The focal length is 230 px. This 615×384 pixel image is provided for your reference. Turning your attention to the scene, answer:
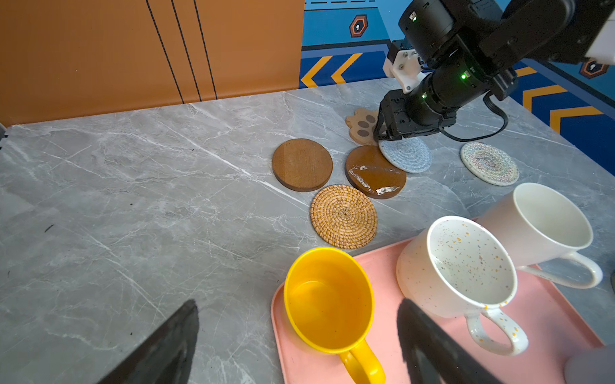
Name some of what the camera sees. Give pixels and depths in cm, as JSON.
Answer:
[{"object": "yellow mug", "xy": [327, 297], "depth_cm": 28.7}]

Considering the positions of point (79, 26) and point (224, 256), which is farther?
point (79, 26)

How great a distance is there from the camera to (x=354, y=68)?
0.587 metres

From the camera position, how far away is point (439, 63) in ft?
0.909

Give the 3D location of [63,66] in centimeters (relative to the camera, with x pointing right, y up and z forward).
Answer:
(-42.8, 20.6, 37.1)

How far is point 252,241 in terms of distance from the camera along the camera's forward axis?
0.324m

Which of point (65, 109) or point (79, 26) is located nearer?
point (79, 26)

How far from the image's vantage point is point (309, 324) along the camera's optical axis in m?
0.270

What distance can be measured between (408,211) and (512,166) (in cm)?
26.6

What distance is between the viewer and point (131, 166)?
14.51 inches

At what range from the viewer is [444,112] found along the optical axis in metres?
0.304

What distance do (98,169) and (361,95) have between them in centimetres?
54.6

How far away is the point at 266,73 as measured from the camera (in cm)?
51.2

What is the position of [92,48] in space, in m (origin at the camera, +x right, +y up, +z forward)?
(-0.373, 0.234, 0.367)

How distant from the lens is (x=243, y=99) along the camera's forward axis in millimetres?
495

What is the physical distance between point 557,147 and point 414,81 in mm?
426

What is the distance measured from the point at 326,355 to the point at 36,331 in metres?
0.323

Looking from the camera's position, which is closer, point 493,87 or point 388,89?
point 493,87
